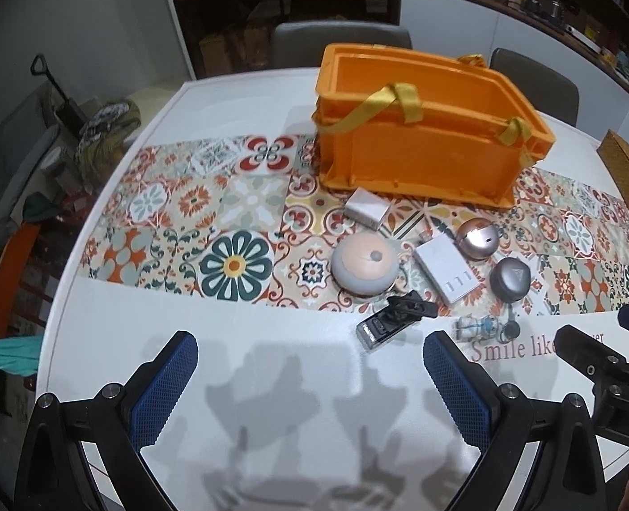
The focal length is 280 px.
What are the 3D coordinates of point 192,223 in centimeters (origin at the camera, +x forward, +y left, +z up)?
(34.8, 16.6, 4.3)

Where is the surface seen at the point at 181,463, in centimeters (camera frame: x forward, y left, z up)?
(20.3, 13.9, -22.0)

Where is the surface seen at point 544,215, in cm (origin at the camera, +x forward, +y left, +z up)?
(33.1, -37.8, 6.5)

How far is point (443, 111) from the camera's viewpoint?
22.4 cm

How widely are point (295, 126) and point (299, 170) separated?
11.7cm

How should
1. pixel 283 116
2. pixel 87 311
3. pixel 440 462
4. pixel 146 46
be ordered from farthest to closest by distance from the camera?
pixel 146 46, pixel 283 116, pixel 87 311, pixel 440 462

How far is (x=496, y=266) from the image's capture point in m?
0.280

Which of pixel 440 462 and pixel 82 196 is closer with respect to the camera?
pixel 440 462

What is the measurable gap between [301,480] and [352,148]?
35.7cm

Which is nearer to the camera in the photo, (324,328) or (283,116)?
(324,328)

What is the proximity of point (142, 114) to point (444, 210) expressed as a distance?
1.365 m

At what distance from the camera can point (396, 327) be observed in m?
0.250

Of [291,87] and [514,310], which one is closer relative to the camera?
[514,310]

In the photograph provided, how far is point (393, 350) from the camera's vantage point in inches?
10.19

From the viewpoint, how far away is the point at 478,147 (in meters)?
0.256

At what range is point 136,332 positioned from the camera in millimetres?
276

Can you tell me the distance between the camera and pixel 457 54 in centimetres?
73.8

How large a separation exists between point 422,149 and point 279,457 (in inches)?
14.11

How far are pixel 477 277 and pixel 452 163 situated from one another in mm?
142

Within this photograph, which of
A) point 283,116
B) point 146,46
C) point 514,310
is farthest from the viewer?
point 146,46

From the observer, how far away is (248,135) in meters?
0.437

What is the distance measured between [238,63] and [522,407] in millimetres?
1385

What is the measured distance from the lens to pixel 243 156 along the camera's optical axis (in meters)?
0.409
